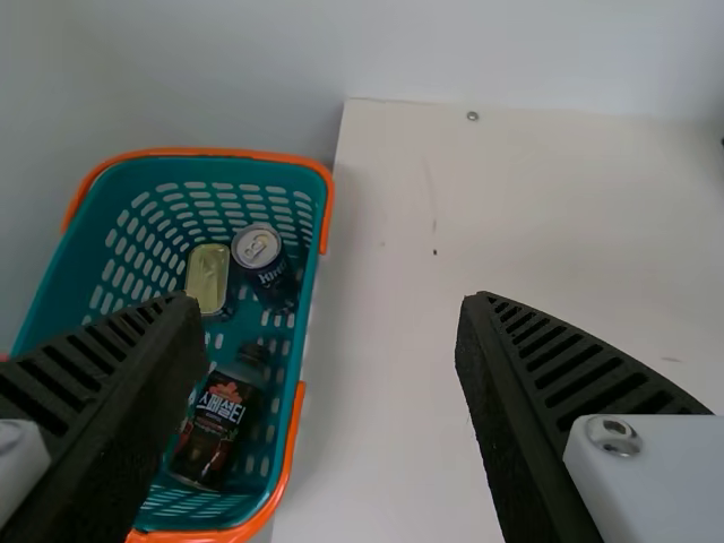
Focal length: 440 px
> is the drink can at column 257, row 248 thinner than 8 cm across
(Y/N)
Y
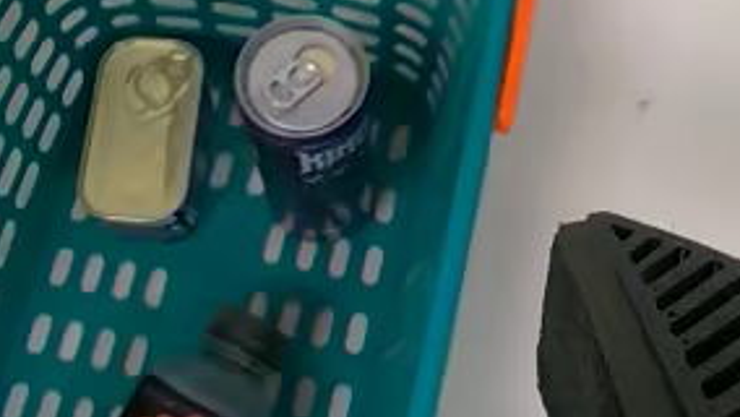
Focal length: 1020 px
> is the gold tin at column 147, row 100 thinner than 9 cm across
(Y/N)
Y
